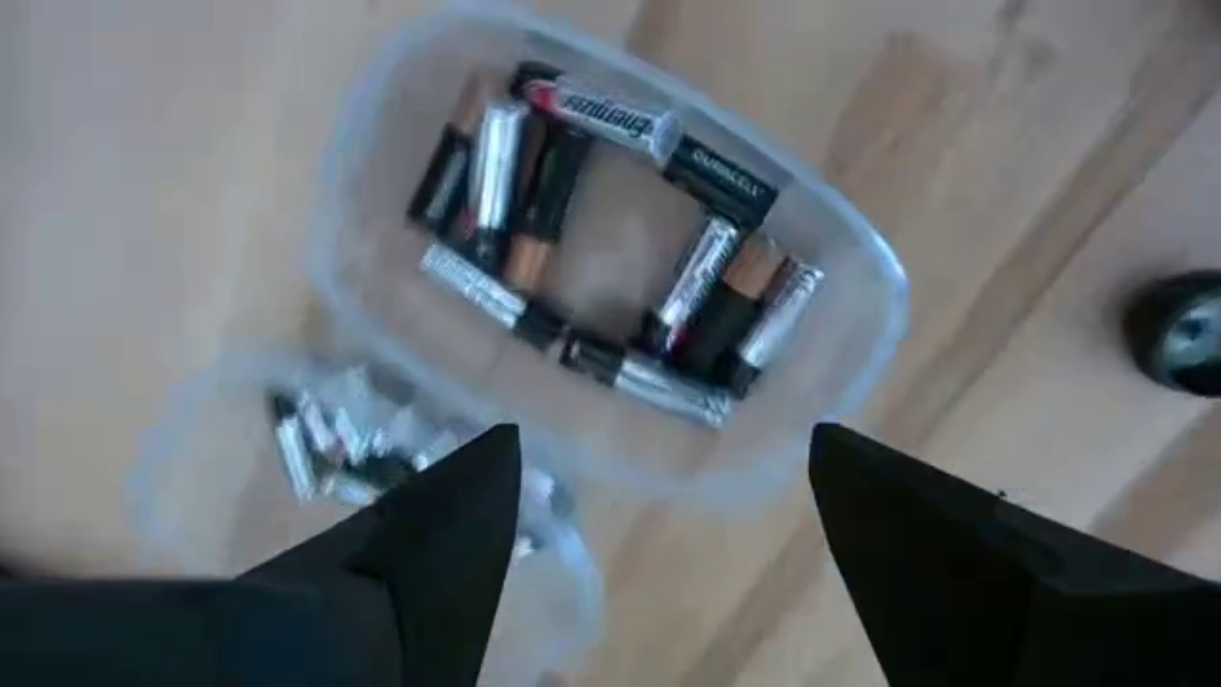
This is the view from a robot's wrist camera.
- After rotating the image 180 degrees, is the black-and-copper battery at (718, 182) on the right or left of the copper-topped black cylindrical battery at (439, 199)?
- left
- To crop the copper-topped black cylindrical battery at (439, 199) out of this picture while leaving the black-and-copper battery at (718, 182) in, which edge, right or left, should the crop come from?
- left
